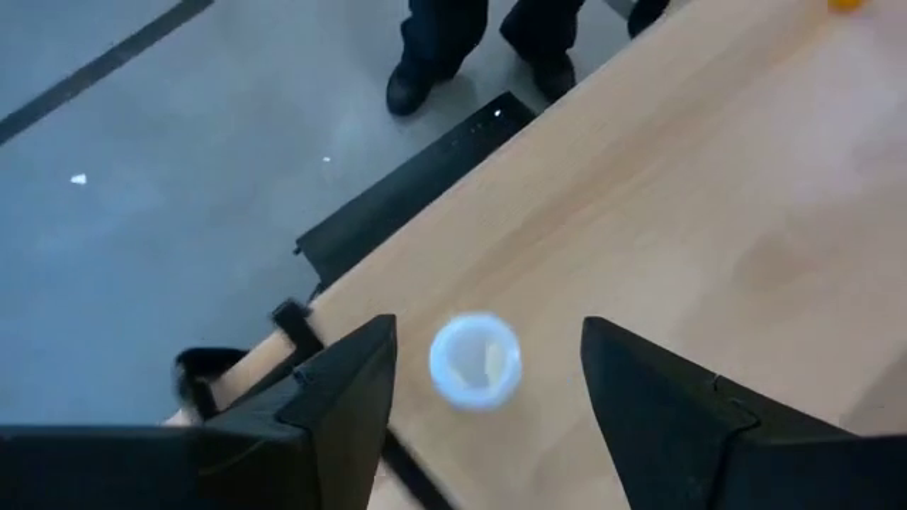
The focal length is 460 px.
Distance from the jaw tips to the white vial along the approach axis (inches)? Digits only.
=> 3.3
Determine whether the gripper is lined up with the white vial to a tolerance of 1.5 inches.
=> No.
